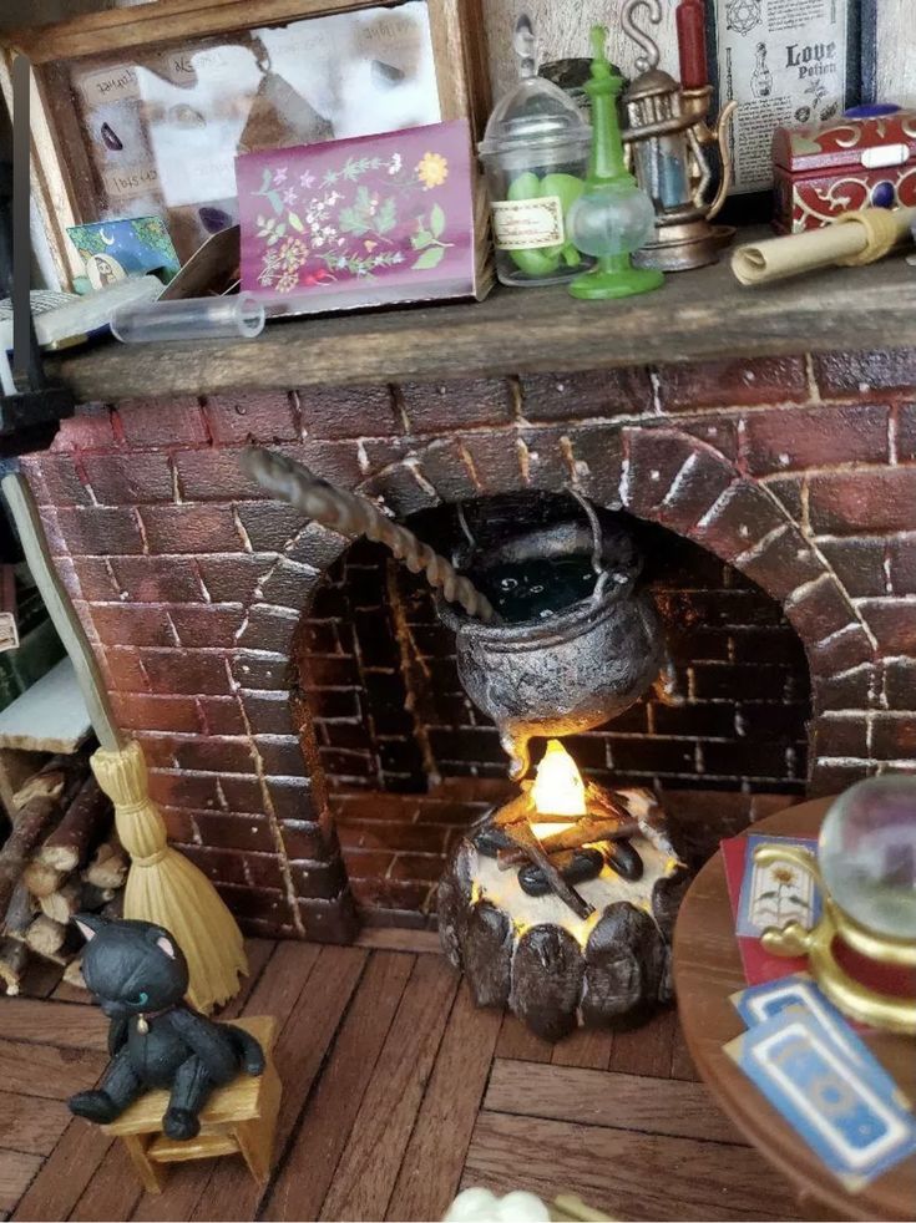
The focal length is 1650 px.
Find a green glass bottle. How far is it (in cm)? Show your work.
Location: (611, 199)
Endpoints: (598, 25), (616, 297)
Size in the image = sqrt((616 - 598)^2 + (297 - 25)^2) = 273 px
True size ≈ 2.7 cm
Depth = focal length * true size / size in the image = 1650 * 2.7 / 273 = 16.3 cm
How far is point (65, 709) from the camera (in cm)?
22.6
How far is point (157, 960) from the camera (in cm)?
17.8
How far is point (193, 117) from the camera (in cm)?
18.7
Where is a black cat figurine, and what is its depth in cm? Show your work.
Location: (153, 1028)
Endpoints: (101, 918), (198, 1130)
Size in the image = sqrt((198 - 101)^2 + (1130 - 918)^2) = 233 px
True size ≈ 2.6 cm
Depth = focal length * true size / size in the image = 1650 * 2.6 / 233 = 18.4 cm
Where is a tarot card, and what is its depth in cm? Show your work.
Location: (798, 1003)
Endpoints: (739, 990), (866, 1050)
Size in the image = sqrt((866 - 739)^2 + (1050 - 990)^2) = 140 px
True size ≈ 1.3 cm
Depth = focal length * true size / size in the image = 1650 * 1.3 / 140 = 15.3 cm
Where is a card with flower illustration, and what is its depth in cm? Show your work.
Location: (360, 221)
Endpoints: (243, 240), (472, 201)
Size in the image = sqrt((472 - 243)^2 + (240 - 201)^2) = 232 px
True size ≈ 2.4 cm
Depth = focal length * true size / size in the image = 1650 * 2.4 / 232 = 17.1 cm
